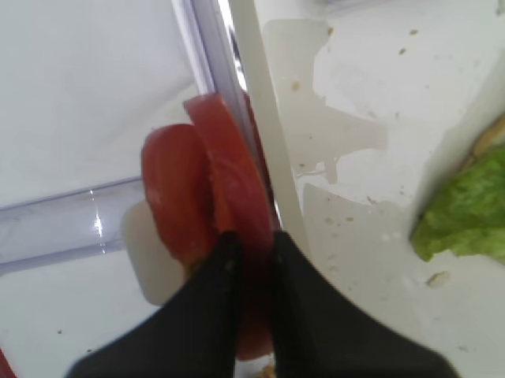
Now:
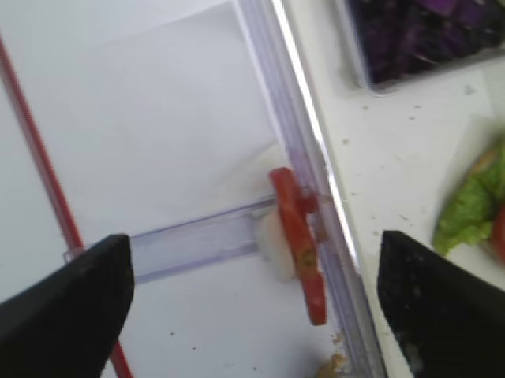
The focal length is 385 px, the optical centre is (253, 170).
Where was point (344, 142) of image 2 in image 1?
[294, 86]
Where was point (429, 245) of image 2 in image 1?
[405, 243]
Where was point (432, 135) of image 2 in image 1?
[428, 82]
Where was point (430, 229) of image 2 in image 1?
[409, 221]
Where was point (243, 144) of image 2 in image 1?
[138, 82]
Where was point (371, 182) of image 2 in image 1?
[329, 149]
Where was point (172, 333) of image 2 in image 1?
[60, 331]
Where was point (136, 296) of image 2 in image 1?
[8, 284]
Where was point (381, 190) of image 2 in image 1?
[343, 163]
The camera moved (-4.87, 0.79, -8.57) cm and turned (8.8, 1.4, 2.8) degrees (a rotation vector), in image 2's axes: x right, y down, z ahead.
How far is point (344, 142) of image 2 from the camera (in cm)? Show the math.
Same point in image 1: (294, 86)
Lens distortion: small
Without the rotation = (294, 86) rotated by (-8.8, -1.4, -2.8) degrees = (281, 145)
Parallax in x = 281 - 344 = -63 px
Pixels from centre = 281 - 253 = 28 px
Depth = (focal length · move right - pixels from centre · move ahead) / parallax = (385 · (-4.87) - 28 · (-8.57)) / (-63) = (-1874.95 - (-239.96)) / (-63) = -1634.99 / (-63) = 26.0 cm
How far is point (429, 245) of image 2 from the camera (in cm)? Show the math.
Same point in image 1: (405, 243)
Lens distortion: small
Without the rotation = (405, 243) rotated by (-8.8, -1.4, -2.8) degrees = (405, 298)
Parallax in y = 298 - 245 = 53 px
Pixels from centre = 298 - 170 = 128 px
Depth = (focal length · move down - pixels from centre · move ahead) / parallax = (385 · 0.79 - 128 · (-8.57)) / 53 = (304.15 - (-1096.96)) / 53 = 1401.11 / 53 = 26.4 cm
